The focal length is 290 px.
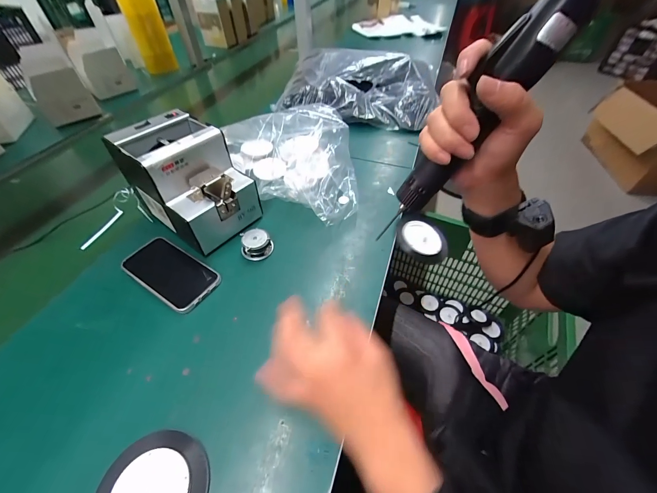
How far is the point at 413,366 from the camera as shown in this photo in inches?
19.55

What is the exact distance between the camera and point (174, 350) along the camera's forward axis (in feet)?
1.17

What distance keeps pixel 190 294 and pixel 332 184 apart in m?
0.31

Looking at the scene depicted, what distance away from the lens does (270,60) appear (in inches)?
50.97

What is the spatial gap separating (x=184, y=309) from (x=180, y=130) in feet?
0.95

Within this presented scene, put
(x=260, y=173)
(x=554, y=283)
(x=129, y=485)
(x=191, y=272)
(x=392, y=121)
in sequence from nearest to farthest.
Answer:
1. (x=129, y=485)
2. (x=554, y=283)
3. (x=191, y=272)
4. (x=260, y=173)
5. (x=392, y=121)

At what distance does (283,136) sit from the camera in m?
0.57

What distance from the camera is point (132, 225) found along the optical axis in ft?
1.69

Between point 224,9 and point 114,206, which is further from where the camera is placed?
point 224,9

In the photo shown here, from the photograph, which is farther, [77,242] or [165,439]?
[77,242]

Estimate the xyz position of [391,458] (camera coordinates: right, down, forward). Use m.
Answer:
(0.053, 0.178, 0.242)

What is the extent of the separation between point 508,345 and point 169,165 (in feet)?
3.84

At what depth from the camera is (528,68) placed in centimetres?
22.6

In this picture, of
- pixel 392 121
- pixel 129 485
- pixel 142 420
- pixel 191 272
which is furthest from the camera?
pixel 392 121

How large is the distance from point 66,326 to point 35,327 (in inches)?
1.57

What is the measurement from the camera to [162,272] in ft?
1.40

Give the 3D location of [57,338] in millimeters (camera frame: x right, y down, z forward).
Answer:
(-349, 118, 370)

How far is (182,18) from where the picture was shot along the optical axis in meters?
0.96

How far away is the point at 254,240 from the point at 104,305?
223mm

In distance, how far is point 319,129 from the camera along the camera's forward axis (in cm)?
54.4

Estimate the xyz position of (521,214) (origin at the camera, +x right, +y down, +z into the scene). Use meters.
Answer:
(0.196, -0.033, 0.291)

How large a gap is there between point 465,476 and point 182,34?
54.38 inches

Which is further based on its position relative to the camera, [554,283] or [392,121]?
[392,121]
